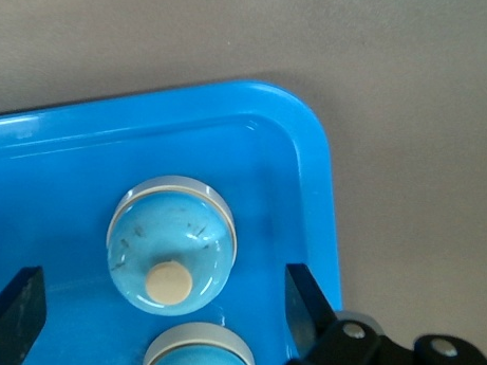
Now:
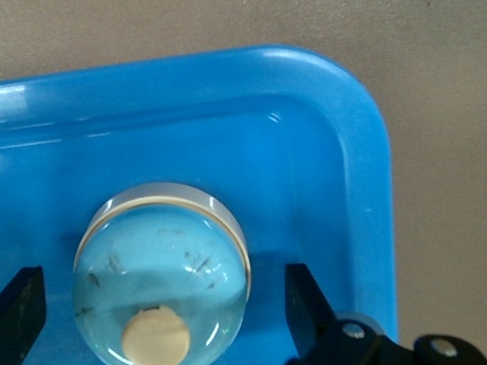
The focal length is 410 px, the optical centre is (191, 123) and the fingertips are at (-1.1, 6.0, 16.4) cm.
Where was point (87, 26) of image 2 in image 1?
[113, 62]
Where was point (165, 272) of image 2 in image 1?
[174, 237]
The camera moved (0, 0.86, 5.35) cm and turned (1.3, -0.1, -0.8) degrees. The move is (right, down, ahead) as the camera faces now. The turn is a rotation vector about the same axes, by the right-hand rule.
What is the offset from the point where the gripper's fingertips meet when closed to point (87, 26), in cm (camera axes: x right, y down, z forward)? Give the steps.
In image 1: (113, 62)
Lens distortion: small
Without the rotation = (113, 62) rotated by (-1.3, 0.1, 0.8) degrees = (115, 70)
Shift in y = 70 - 26 = 44 px
Pixels from centre = 70 - 123 = -53 px
Depth = (focal length * move down - pixels from centre * move ahead) / shift = (410 * 0.86 - (-53) * 5.35) / 44 = (352.6 - (-283.55)) / 44 = 636.15 / 44 = 14.5 cm
Right of the camera = (x - centre x) * depth / focal length = (87 - 191) * 14.5 / 410 = -3.7 cm
Down from the camera = (y - centre y) * depth / focal length = (26 - 123) * 14.5 / 410 = -3.4 cm
From the fingertips = (right, down, depth) - fingertips = (-3.7, -3.4, 14.5) - (-1.1, 6.0, 16.4) = (-2.6, -9.4, -1.9) cm
Between the fingers? no
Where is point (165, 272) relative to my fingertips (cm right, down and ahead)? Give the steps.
In image 1: (174, 237)
Lens distortion: small
Without the rotation = (174, 237) rotated by (-1.3, 0.1, 0.8) degrees = (173, 247)
Shift in y = 247 - 272 = -25 px
Pixels from centre = 247 - 123 = 124 px
Depth = (focal length * move down - pixels from centre * move ahead) / shift = (410 * 0.86 - 124 * 5.35) / (-25) = (352.6 - 663.4) / (-25) = -310.8 / (-25) = 12.4 cm
Right of the camera = (x - centre x) * depth / focal length = (165 - 191) * 12.4 / 410 = -0.8 cm
Down from the camera = (y - centre y) * depth / focal length = (272 - 123) * 12.4 / 410 = 4.5 cm
From the fingertips = (right, down, depth) - fingertips = (-0.8, 4.5, 12.4) - (-1.1, 6.0, 16.4) = (0.3, -1.5, -4.0) cm
Between the fingers? no
